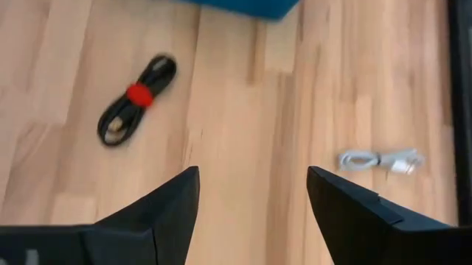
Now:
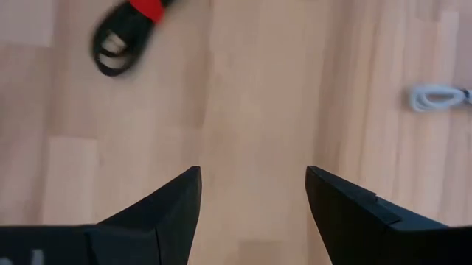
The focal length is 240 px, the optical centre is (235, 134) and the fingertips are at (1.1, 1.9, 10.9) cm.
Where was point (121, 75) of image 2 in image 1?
[118, 146]
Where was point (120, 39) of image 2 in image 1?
[121, 120]
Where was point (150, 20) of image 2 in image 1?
[142, 106]
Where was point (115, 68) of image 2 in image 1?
[114, 142]
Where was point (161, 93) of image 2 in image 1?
[148, 159]
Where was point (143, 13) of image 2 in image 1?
[137, 103]
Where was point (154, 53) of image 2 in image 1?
[144, 129]
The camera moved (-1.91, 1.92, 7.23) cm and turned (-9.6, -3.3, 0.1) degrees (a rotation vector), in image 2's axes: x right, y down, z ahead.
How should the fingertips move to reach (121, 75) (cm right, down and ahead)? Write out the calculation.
In image 1: (118, 146)
Lens distortion: small
Corrected for the turn = (118, 146) rotated by (9.6, 3.3, -0.1) degrees = (134, 106)
Shift in y = 106 - 75 = 31 px
Pixels from centre = 106 - 134 = -28 px
Depth = (focal length * move down - pixels from centre * move ahead) / shift = (240 * 1.92 - (-28) * 7.23) / 31 = (460.8 - (-202.44)) / 31 = 663.24 / 31 = 21.4 cm
Right of the camera = (x - centre x) * depth / focal length = (121 - 235) * 21.4 / 240 = -10.2 cm
Down from the camera = (y - centre y) * depth / focal length = (75 - 134) * 21.4 / 240 = -5.3 cm
From the fingertips = (right, down, depth) - fingertips = (-10.2, -5.3, 21.4) - (1.1, 1.9, 10.9) = (-11.3, -7.2, 10.5) cm
Between the fingers? no
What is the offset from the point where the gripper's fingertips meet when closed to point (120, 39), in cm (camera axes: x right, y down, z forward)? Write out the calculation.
In image 1: (121, 120)
Lens distortion: small
Corrected for the turn = (121, 120) rotated by (9.6, 3.3, -0.1) degrees = (135, 80)
Shift in y = 80 - 39 = 41 px
Pixels from centre = 80 - 134 = -54 px
Depth = (focal length * move down - pixels from centre * move ahead) / shift = (240 * 1.92 - (-54) * 7.23) / 41 = (460.8 - (-390.42)) / 41 = 851.22 / 41 = 20.8 cm
Right of the camera = (x - centre x) * depth / focal length = (120 - 235) * 20.8 / 240 = -10.0 cm
Down from the camera = (y - centre y) * depth / focal length = (39 - 134) * 20.8 / 240 = -8.2 cm
From the fingertips = (right, down, depth) - fingertips = (-10.0, -8.2, 20.8) - (1.1, 1.9, 10.9) = (-11.1, -10.1, 9.9) cm
Between the fingers? no
